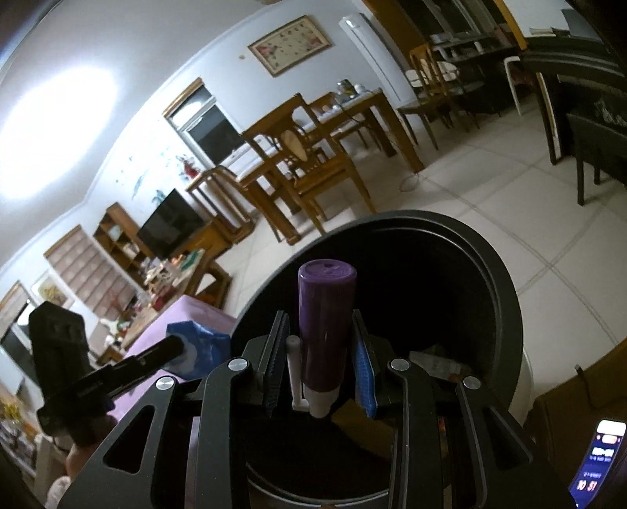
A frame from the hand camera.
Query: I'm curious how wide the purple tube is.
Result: approx. 0.02 metres
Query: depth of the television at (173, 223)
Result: approx. 3.34 metres
